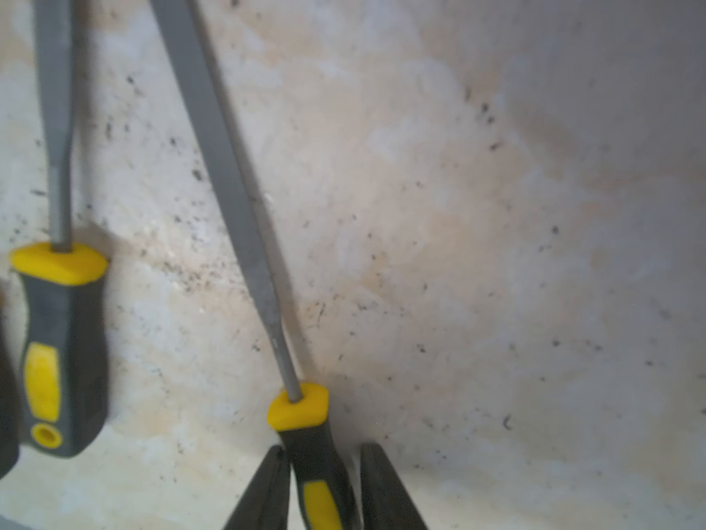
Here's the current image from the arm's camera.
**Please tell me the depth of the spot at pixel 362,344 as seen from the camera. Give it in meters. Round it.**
0.08 meters

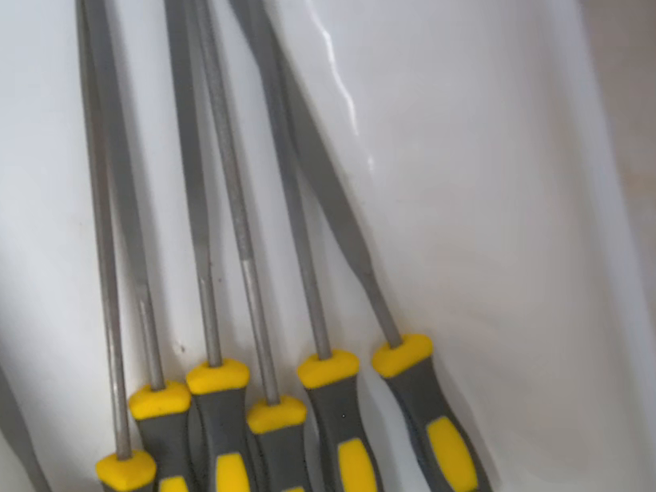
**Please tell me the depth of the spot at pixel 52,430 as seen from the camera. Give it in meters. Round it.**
0.13 meters

